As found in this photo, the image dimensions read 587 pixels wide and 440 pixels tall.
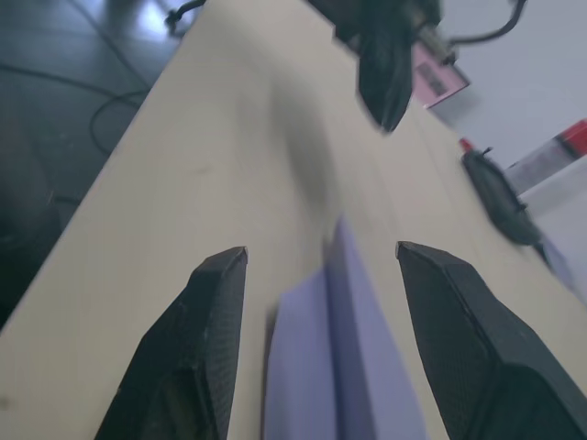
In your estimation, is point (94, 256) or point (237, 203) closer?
point (94, 256)

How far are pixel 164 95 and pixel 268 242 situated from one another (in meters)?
0.103

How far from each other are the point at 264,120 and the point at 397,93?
0.102 m

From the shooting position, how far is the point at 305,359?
16.0 cm

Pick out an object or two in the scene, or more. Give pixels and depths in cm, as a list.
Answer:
- paper [339,367]: 16.7 cm

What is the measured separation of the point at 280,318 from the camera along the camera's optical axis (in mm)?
166

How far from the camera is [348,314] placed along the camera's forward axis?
0.184m

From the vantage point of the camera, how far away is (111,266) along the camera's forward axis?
0.132 meters

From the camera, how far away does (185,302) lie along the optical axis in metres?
0.071

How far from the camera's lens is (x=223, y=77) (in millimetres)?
261

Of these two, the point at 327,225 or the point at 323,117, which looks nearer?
the point at 327,225

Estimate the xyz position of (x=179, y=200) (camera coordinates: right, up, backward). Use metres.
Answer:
(-0.055, 0.008, -0.171)

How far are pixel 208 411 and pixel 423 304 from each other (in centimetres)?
5.2

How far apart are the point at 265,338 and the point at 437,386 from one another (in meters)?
0.090

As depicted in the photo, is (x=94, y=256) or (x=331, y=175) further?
(x=331, y=175)

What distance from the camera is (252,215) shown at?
0.651ft

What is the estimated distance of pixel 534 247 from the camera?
0.683 meters

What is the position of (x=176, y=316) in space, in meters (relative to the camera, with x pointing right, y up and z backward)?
(-0.022, -0.019, -0.068)
